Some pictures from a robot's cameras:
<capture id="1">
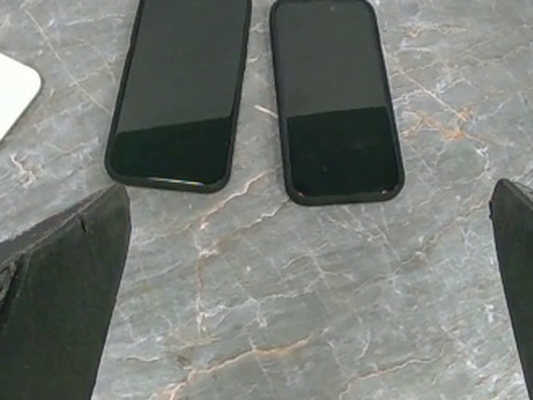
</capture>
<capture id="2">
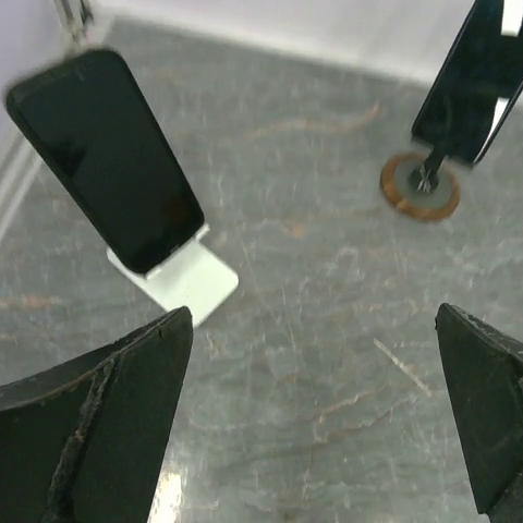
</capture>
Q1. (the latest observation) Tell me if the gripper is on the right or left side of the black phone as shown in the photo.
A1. right

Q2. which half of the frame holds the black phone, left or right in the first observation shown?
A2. left

